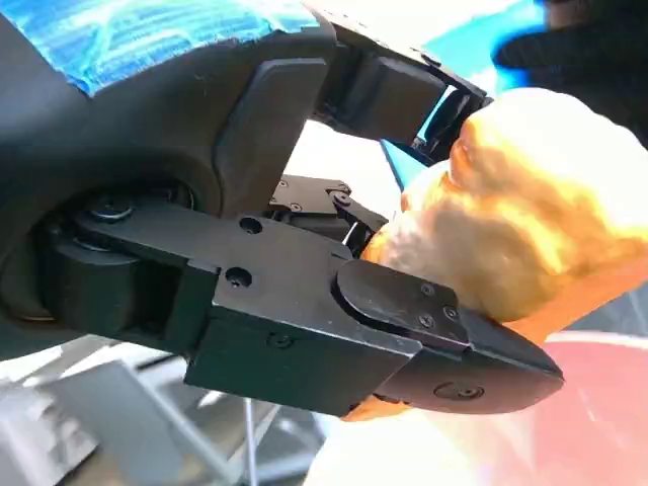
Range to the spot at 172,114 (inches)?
2.2
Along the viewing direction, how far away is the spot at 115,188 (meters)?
0.058
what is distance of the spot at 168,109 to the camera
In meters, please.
0.056
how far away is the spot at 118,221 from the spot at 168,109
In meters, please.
0.017
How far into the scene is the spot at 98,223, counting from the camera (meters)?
0.055
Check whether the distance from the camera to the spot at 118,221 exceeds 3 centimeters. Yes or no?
Yes.
